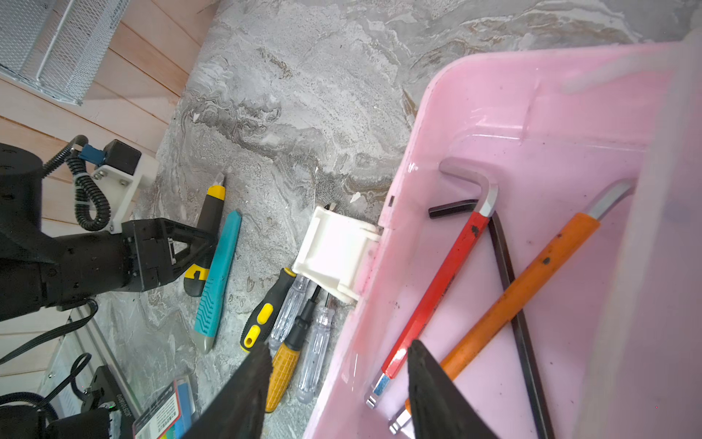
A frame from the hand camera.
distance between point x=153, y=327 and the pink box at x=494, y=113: 0.473m.
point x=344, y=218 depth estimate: 0.173m.
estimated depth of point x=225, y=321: 0.292m.
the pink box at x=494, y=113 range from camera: 0.171m.
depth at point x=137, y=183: 0.262m.
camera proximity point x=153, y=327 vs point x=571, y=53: Point x=571, y=53.
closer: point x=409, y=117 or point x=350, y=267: Point x=350, y=267.
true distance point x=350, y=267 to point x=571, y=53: 0.156m.
